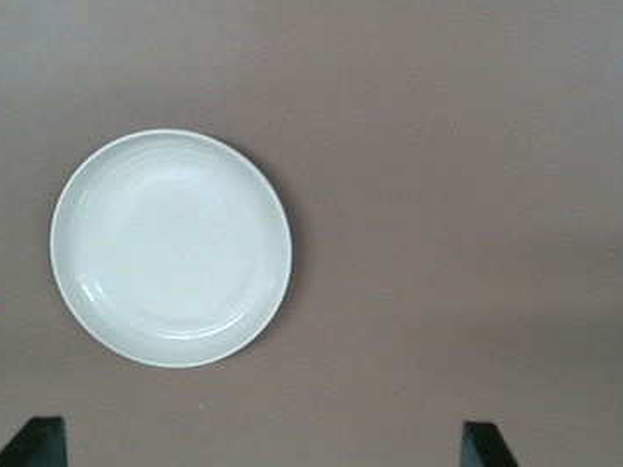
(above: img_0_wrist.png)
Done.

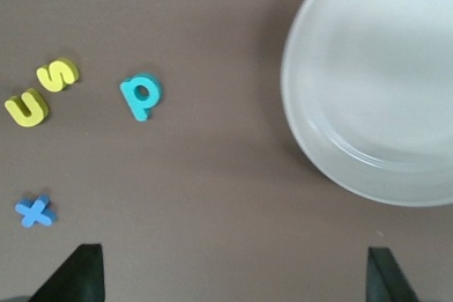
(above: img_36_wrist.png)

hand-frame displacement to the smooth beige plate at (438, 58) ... 5.1 inches to the right, then 2.6 inches up, then 5.9 inches forward
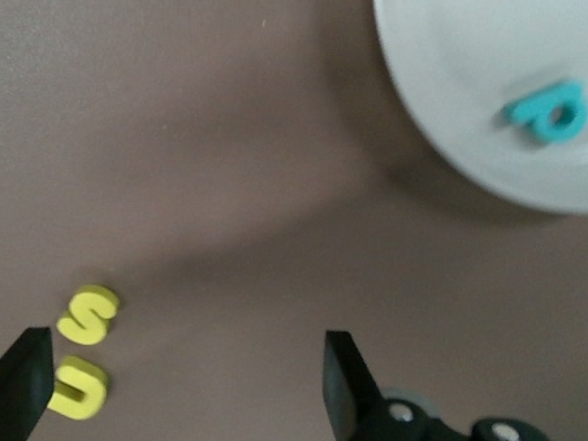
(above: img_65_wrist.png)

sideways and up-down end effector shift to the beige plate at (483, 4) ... 4.6 inches to the right, then 4.7 inches up
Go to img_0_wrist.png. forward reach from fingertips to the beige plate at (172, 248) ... 15.8 inches
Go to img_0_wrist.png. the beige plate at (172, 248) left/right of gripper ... Left
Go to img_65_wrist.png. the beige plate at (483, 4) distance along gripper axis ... 2.2 inches
